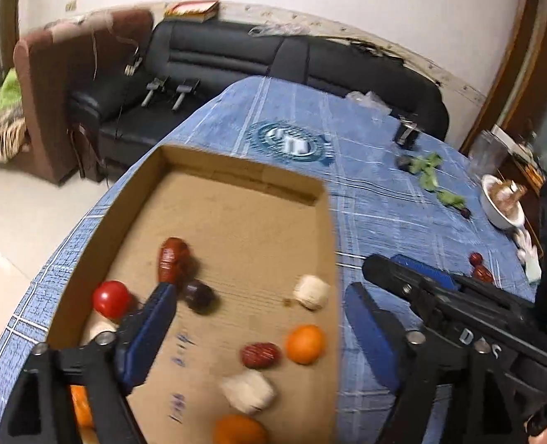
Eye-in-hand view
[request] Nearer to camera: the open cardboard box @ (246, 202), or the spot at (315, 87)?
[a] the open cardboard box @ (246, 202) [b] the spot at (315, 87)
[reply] a
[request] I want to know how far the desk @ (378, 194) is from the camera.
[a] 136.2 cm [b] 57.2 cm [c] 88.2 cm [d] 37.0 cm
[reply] d
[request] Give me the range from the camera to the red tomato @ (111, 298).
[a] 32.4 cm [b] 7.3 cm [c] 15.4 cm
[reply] c
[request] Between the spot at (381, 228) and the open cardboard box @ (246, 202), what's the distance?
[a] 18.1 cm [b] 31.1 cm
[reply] a
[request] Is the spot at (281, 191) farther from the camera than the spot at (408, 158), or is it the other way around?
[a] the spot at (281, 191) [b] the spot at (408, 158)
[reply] b
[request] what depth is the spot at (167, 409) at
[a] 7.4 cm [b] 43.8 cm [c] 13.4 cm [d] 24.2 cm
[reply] c
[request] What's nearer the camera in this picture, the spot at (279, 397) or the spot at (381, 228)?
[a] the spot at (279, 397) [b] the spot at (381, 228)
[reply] a
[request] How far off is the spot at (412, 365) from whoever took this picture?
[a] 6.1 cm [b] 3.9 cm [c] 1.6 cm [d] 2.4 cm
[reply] a
